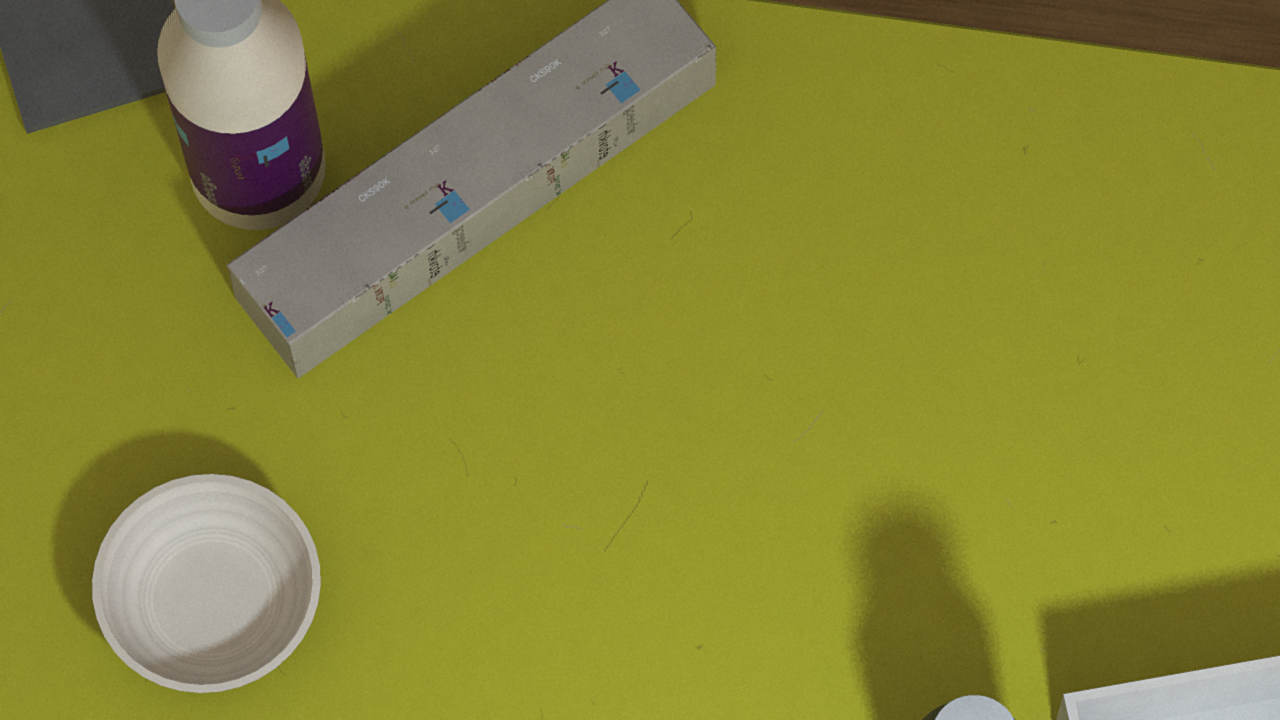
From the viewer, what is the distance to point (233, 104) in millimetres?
1590

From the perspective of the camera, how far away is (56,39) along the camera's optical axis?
172.1cm

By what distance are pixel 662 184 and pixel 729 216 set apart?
2.9cm

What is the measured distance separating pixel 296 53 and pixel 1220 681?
0.403 m

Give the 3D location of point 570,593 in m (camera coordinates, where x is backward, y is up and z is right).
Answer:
(-1.646, -0.087, -0.026)

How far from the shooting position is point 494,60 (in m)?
1.721

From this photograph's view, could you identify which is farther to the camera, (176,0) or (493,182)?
(493,182)

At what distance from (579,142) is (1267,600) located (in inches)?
12.17

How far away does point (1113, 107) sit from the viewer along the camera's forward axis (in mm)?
1711

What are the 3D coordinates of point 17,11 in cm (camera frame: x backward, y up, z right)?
(-172.5, 13.6, -24.3)

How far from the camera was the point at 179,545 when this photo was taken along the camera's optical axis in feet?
5.410

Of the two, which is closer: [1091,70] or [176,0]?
[176,0]

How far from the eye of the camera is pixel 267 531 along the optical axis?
5.398 ft

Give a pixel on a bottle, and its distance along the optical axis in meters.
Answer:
(243, 109), 1.592 meters

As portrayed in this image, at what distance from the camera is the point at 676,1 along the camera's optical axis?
1687mm

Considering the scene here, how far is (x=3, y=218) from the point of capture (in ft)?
5.578

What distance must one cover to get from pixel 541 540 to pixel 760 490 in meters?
0.084

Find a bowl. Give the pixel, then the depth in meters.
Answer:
(206,583), 1.644 meters
